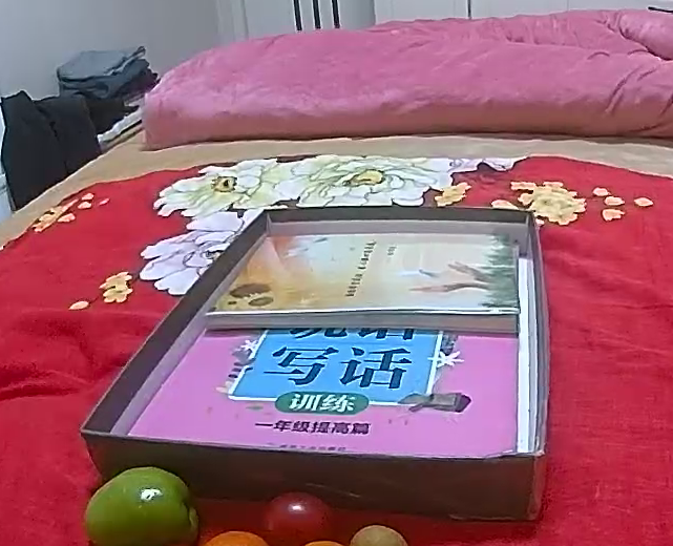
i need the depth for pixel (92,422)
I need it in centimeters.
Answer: 31 centimeters.
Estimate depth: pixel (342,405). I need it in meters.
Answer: 0.34 meters.
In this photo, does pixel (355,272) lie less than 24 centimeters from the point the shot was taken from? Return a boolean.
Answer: False
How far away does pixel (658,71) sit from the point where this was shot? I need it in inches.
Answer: 32 inches.
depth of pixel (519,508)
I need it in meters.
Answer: 0.25 meters.
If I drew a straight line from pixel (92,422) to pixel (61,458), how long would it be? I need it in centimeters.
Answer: 4 centimeters.
